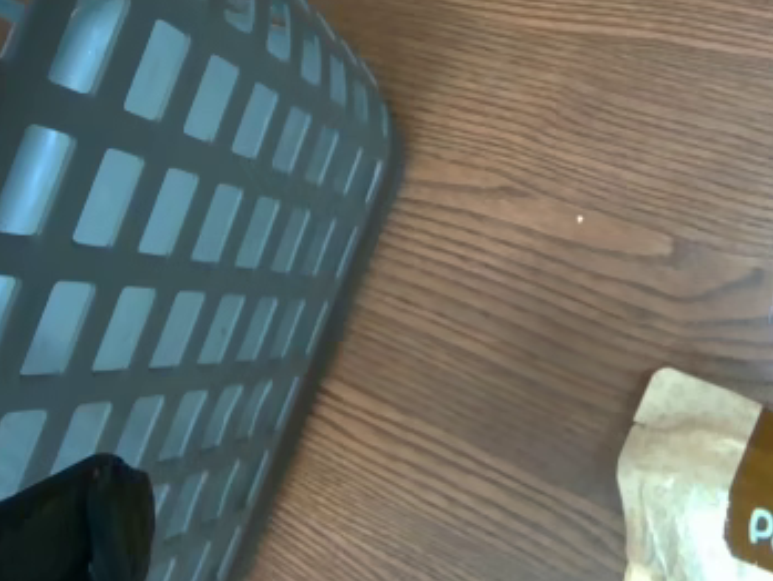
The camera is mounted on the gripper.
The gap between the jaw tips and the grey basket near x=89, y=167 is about 139 mm.
